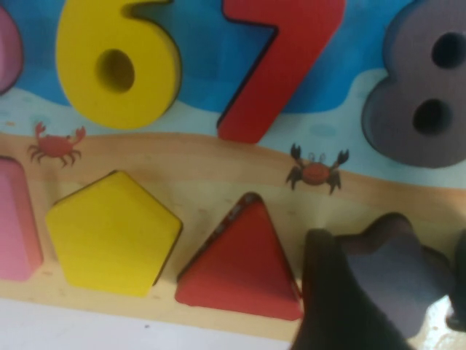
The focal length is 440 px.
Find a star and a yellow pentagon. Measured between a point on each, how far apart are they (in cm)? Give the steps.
Star: at (408, 281), depth ≈ 11.5 cm
Yellow pentagon: at (113, 233), depth ≈ 12.1 cm
Difference across the image ≈ 7.9 cm
Depth difference = 12.1 − 11.5 = 0.6 cm
Distance = √(difference across the image² + depth difference²) = √(7.9² + 0.6²) = 7.9 cm
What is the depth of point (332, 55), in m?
0.106
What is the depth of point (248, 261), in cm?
12.2
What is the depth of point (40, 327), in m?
0.148
